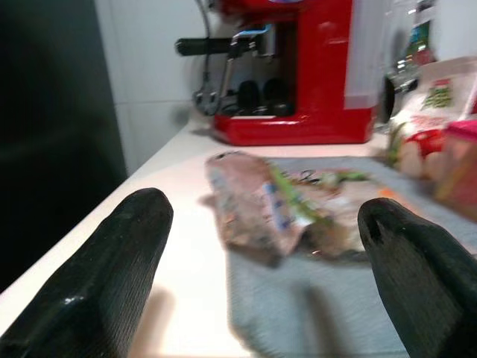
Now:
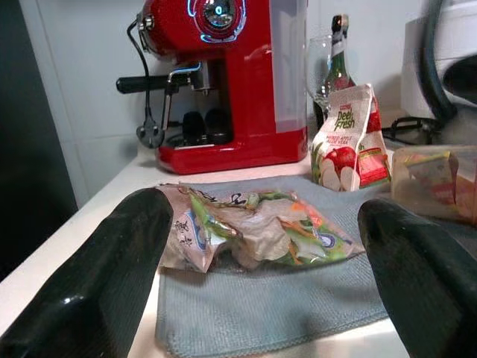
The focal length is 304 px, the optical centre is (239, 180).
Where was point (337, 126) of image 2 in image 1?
[426, 105]
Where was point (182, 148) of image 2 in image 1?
[239, 117]
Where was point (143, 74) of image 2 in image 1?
[203, 36]
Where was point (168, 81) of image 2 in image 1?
[232, 44]
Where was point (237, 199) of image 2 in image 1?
[308, 177]
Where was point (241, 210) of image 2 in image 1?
[318, 190]
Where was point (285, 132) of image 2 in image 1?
[353, 109]
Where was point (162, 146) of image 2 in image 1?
[218, 114]
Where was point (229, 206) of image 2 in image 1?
[301, 183]
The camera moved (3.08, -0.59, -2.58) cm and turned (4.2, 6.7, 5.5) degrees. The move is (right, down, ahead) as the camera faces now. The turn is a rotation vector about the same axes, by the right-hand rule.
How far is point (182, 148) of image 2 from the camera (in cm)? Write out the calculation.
Same point in image 1: (239, 117)
Lens distortion: small
Without the rotation = (239, 117) rotated by (-4.2, -6.7, -5.5) degrees = (199, 142)
Parallax in x = 199 - 182 = 17 px
Pixels from centre = 199 - 239 = -40 px
Depth = (focal length · move right - pixels from centre · move ahead) / parallax = (304 · 3.08 - (-40) · (-2.58)) / 17 = (936.32 - 103.2) / 17 = 833.12 / 17 = 49.0 cm
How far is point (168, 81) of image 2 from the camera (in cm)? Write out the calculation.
Same point in image 1: (232, 44)
Lens distortion: small
Without the rotation = (232, 44) rotated by (-4.2, -6.7, -5.5) degrees = (185, 71)
Parallax in x = 185 - 168 = 17 px
Pixels from centre = 185 - 239 = -54 px
Depth = (focal length · move right - pixels from centre · move ahead) / parallax = (304 · 3.08 - (-54) · (-2.58)) / 17 = (936.32 - 139.32) / 17 = 797 / 17 = 46.9 cm
